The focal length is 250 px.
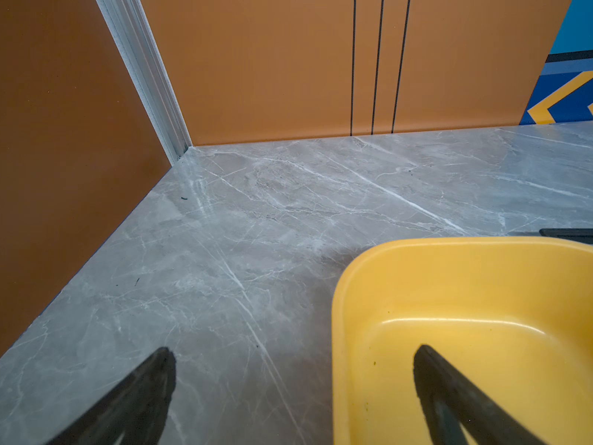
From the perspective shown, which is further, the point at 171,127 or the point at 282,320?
the point at 171,127

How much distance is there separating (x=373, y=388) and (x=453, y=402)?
0.095m

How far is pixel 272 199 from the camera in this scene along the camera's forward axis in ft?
1.048

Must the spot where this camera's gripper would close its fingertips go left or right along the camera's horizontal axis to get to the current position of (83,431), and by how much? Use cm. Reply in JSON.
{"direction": "left", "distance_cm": 5.0}

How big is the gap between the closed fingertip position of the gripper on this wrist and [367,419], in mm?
86

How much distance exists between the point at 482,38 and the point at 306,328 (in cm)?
44.8

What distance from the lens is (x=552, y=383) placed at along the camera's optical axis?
0.476ft

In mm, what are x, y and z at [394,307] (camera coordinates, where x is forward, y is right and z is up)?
(179, 70, -57)

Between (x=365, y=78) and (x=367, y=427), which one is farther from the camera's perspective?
(x=365, y=78)

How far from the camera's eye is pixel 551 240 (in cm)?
14.1

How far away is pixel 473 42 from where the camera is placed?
1.184 ft

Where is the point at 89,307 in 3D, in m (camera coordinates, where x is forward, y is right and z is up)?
(0.231, -0.192, -0.073)

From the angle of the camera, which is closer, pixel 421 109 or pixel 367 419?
pixel 367 419

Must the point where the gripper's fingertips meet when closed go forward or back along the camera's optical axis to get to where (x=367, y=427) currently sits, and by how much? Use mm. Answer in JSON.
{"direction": "forward", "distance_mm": 47}

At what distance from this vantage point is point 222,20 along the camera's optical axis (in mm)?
375

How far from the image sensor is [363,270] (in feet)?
0.484

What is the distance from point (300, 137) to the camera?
47.9cm

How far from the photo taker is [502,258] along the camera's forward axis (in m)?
0.149

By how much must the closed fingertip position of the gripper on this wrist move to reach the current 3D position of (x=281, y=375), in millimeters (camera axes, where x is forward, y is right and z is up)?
(76, -9, -48)

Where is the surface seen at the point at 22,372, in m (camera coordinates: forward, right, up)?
(0.193, -0.212, -0.109)

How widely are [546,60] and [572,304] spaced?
0.400m

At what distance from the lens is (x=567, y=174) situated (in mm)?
285

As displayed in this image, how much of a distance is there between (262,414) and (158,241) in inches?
8.26

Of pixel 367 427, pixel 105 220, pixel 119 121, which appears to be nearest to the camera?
pixel 367 427

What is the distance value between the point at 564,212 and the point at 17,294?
54.9 centimetres

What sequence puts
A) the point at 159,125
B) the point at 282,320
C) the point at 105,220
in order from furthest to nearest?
the point at 159,125 → the point at 105,220 → the point at 282,320

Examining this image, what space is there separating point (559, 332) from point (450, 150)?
10.05 inches
